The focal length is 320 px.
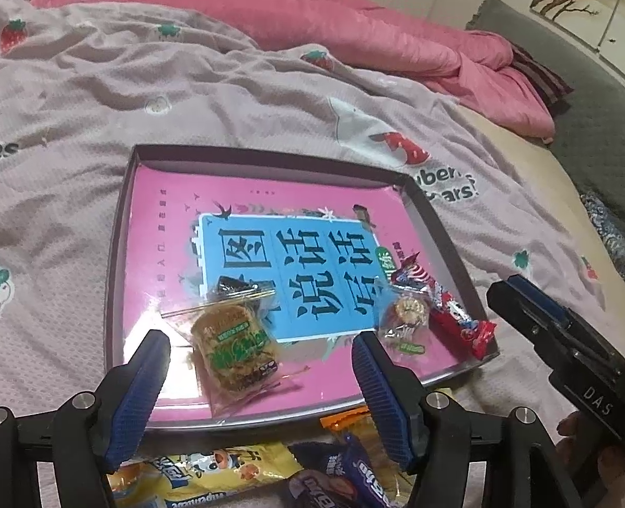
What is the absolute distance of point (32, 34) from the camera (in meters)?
0.271

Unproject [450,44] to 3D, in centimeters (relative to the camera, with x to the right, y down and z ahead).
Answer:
(61.7, -86.3, 106.2)

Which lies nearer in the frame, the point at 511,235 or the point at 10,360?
the point at 10,360

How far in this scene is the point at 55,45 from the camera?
284mm

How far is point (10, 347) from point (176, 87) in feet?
1.126

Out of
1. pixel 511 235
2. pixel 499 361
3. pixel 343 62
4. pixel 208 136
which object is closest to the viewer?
pixel 499 361

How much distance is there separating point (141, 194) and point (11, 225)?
0.114m

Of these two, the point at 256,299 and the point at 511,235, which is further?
the point at 511,235

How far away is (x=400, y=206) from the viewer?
0.357 metres

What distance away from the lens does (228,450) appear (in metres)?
0.146

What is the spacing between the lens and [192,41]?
1.330ft

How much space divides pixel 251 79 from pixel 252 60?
9.4 cm

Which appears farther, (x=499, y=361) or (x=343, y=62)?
(x=343, y=62)

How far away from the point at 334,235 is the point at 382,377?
0.211m

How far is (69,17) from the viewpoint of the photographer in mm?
294

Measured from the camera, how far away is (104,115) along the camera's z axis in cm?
27.2

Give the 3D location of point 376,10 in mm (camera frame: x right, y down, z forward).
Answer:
(327, -1054, 1103)

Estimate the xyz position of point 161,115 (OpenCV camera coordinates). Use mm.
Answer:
(-164, -157, 309)

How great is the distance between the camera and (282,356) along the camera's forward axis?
209 mm

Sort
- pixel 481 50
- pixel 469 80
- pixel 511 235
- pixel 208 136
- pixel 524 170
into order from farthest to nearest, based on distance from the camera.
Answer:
1. pixel 481 50
2. pixel 469 80
3. pixel 524 170
4. pixel 511 235
5. pixel 208 136

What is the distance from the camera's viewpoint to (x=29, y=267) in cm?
17.0

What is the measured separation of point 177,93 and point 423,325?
1.184 ft

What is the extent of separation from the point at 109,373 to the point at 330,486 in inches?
4.81
